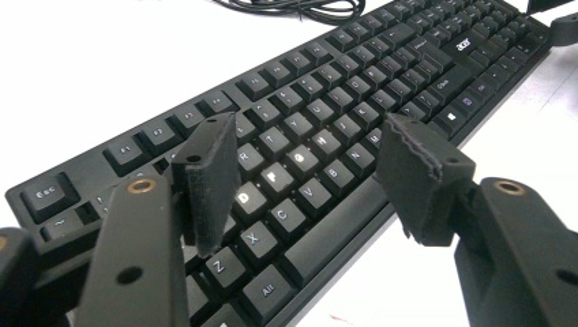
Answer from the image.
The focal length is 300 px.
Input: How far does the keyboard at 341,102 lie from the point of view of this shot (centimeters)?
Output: 18.9 centimeters
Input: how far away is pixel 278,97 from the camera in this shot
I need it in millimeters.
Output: 183 millimeters
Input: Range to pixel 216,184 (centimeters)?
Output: 8.7 centimeters
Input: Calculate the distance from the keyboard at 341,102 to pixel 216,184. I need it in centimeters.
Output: 12.4 centimeters
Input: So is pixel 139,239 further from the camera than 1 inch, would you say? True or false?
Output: true
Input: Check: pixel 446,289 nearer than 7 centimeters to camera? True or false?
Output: false
